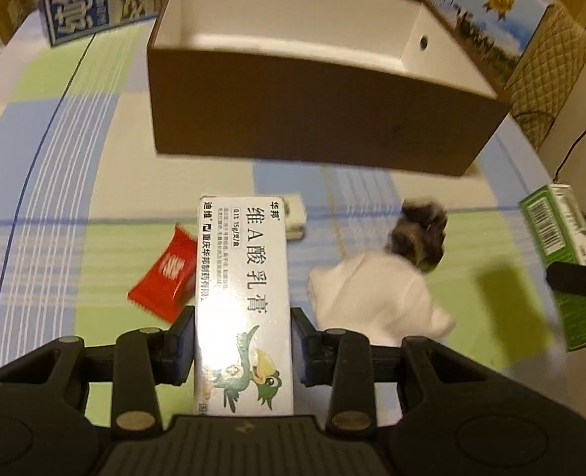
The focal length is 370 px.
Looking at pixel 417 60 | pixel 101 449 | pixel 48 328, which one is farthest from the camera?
pixel 417 60

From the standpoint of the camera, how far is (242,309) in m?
0.139

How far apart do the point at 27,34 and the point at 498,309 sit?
2.356 feet

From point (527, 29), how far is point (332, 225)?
1.513 feet

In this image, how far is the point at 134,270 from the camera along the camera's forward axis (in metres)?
0.264

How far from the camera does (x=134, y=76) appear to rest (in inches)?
14.92

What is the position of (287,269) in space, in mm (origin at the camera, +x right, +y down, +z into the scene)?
(-2, 13, 149)

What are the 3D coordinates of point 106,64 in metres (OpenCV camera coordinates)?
(-0.228, -0.219, 0.383)

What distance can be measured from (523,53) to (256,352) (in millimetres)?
603

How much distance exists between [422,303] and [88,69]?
1.450ft

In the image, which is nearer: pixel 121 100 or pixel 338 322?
pixel 338 322

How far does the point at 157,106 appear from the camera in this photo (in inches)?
10.77

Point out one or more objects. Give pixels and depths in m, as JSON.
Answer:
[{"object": "open brown cardboard box", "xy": [318, 119], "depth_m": 0.308}, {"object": "table", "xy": [6, 258], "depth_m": 0.237}, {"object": "white ointment carton", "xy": [242, 288], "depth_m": 0.143}]

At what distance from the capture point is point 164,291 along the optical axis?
0.242 metres

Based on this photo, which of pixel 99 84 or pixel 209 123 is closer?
pixel 209 123

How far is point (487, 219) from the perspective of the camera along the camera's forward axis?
379 millimetres

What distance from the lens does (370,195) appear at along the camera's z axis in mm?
356

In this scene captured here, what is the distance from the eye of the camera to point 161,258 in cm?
25.4
